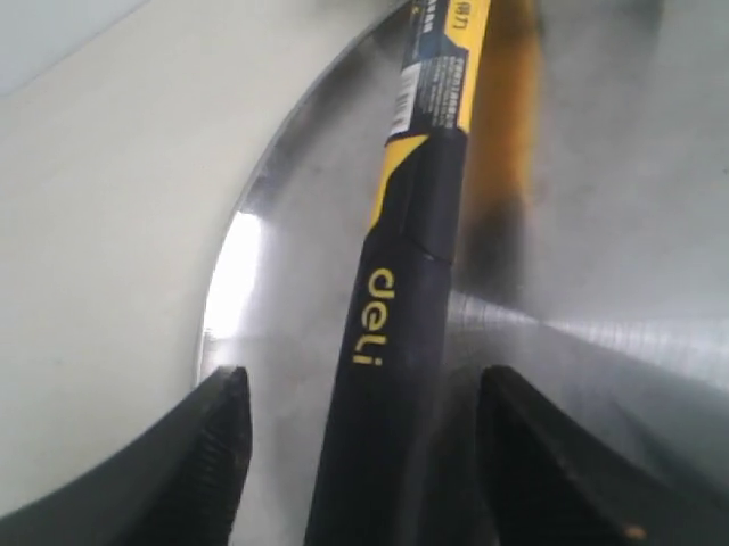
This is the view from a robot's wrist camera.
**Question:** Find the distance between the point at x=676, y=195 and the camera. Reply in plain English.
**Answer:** In this image, the depth of the point at x=676, y=195 is roughly 15.0 cm.

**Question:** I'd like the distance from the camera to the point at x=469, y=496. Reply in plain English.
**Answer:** The distance from the camera to the point at x=469, y=496 is 10.6 cm.

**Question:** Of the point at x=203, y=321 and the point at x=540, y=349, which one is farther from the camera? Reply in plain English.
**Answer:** Of the point at x=540, y=349 and the point at x=203, y=321, the one with the larger depth is the point at x=203, y=321.

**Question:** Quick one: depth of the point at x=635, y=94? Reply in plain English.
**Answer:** Measured from the camera, the point at x=635, y=94 is 16.2 cm away.

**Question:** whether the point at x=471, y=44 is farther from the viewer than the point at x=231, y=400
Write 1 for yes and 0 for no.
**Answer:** 1

